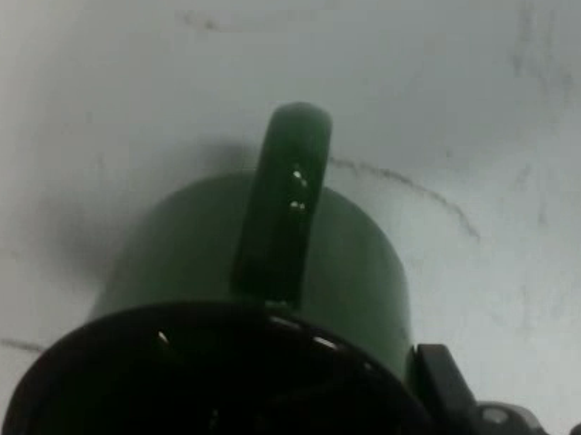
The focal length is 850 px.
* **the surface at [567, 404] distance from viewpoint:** 0.272 metres
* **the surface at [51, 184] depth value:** 0.259 metres
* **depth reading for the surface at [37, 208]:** 0.261 metres
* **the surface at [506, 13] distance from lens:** 0.234 metres
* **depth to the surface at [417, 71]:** 0.241 metres
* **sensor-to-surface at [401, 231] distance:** 0.256 metres
